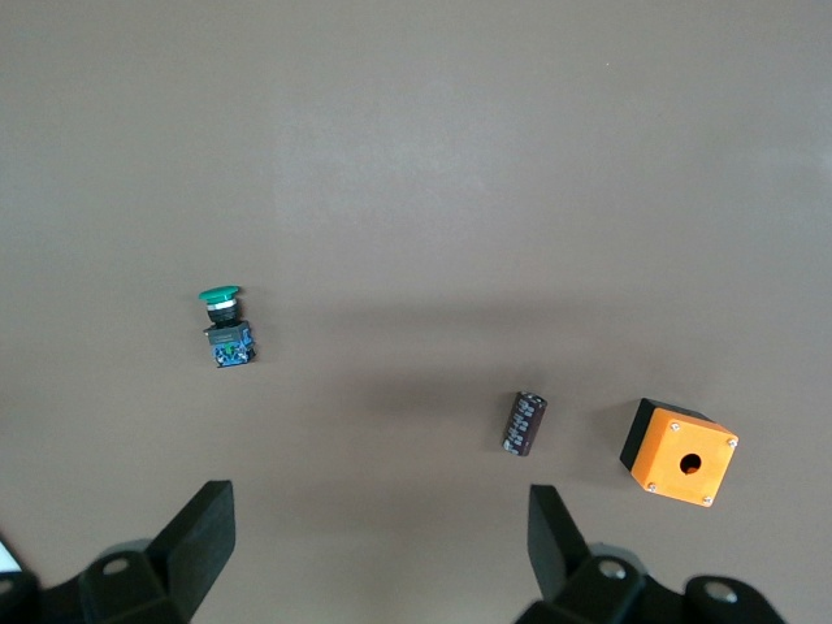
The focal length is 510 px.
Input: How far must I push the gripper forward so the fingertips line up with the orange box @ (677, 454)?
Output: Looks like 31cm.
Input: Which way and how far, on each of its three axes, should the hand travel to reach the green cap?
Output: Travel 18cm left, 4cm up and 33cm forward.
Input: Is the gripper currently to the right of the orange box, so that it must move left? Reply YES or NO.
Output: NO
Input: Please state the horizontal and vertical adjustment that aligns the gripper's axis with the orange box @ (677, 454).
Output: It's 27cm right and 11cm down.
